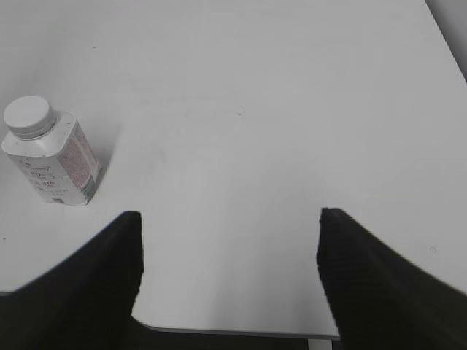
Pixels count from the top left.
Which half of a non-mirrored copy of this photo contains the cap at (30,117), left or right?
left
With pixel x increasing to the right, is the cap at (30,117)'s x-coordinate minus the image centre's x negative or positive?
negative
